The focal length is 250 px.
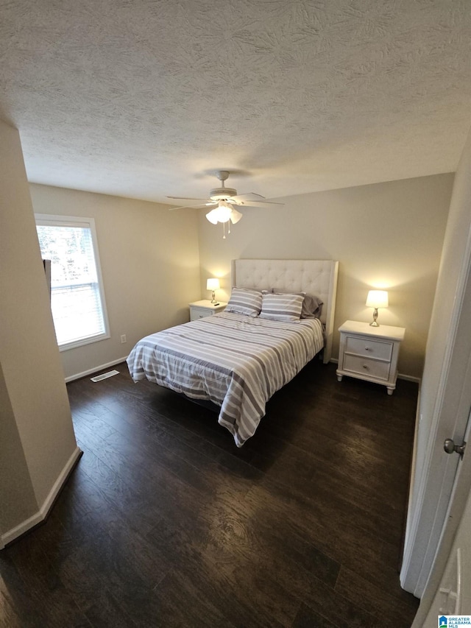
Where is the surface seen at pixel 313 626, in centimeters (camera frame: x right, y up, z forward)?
(34, -137, 111)

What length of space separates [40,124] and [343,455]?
3.10 meters

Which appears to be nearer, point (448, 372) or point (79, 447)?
point (448, 372)

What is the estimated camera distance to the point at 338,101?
4.26 feet

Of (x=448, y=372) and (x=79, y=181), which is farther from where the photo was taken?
(x=79, y=181)

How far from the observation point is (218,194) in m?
2.38

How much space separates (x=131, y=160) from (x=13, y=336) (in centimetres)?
163

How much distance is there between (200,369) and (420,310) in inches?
103

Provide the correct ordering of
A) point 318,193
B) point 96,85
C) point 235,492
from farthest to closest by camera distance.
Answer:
point 318,193 > point 235,492 > point 96,85

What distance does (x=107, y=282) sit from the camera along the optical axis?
3531mm

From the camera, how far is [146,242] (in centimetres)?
394

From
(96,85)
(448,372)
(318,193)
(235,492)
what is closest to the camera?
(448,372)

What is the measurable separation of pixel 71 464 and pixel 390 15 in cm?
299

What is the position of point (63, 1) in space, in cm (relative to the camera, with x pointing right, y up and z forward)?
(-52, 94, 76)

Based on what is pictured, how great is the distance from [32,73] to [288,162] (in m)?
1.77

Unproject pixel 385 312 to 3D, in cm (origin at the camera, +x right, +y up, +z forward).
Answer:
(189, 2, 318)

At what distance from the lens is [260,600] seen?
1196 mm

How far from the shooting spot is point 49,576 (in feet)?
4.26

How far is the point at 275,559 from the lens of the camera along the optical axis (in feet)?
4.45

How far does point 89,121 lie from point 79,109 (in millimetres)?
131

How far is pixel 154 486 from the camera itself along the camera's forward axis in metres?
1.78

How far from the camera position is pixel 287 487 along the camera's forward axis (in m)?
1.76
